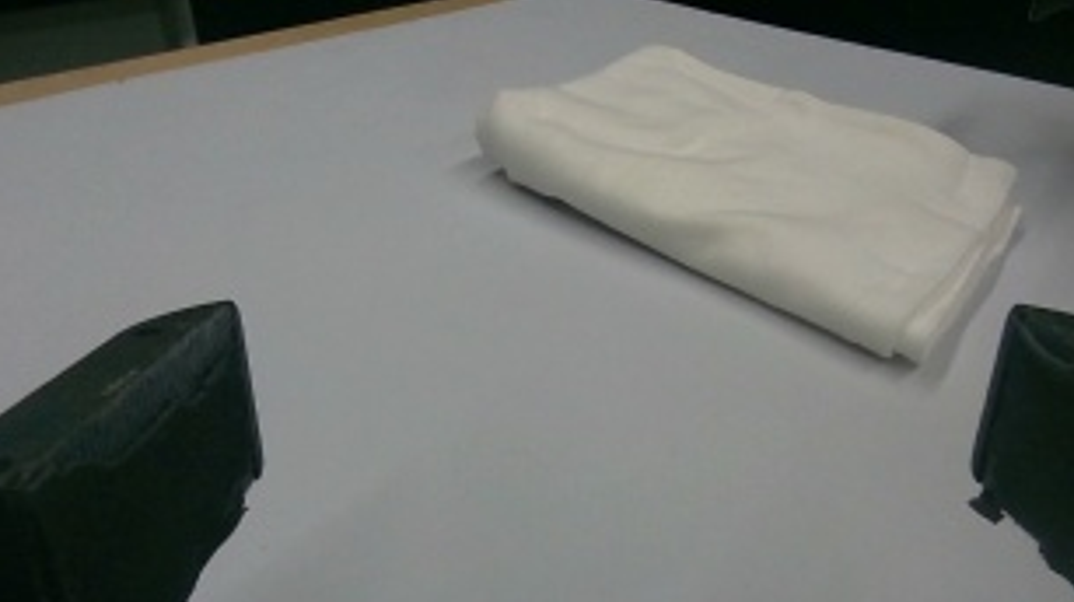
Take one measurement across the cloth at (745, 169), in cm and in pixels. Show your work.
Actual size ≈ 18.8 cm
Endpoints: (560, 85), (980, 277)
Size in pixels = √((980 - 560)² + (277 - 85)²) = 462 px
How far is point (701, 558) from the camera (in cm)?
16.5
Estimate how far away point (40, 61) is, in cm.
148.6
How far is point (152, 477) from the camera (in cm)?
6.8
